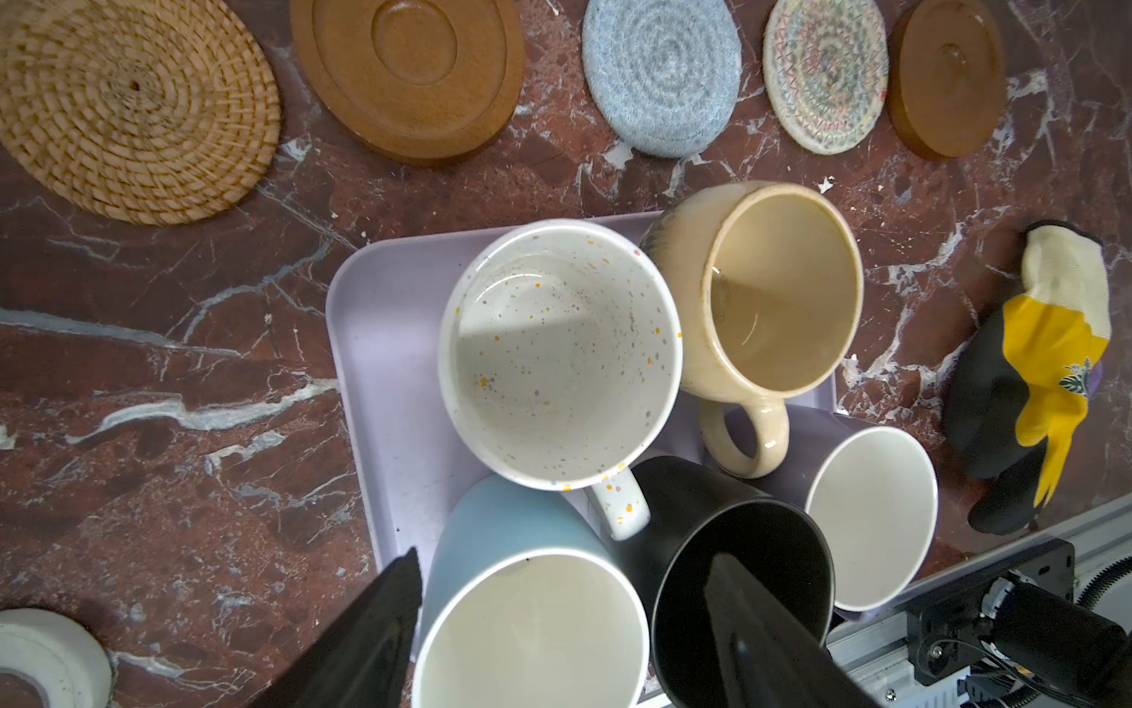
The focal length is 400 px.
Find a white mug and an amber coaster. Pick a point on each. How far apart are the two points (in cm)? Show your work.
White mug: at (560, 352), depth ~ 23.3 cm
Amber coaster: at (414, 67), depth ~ 20.2 cm
Gap in the image plane ~ 15.4 cm
Depth gap = 23.3 - 20.2 = 3.1 cm
Distance = sqrt(gap in the image plane**2 + depth gap**2) = sqrt(15.4**2 + 3.1**2) = 15.7 cm
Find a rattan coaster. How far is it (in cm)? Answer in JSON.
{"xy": [139, 97], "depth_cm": 17.5}
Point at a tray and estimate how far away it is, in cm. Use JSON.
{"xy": [391, 286], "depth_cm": 20.9}
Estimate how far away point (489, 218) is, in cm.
22.4
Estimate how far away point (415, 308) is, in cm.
21.3
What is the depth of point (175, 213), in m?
0.18
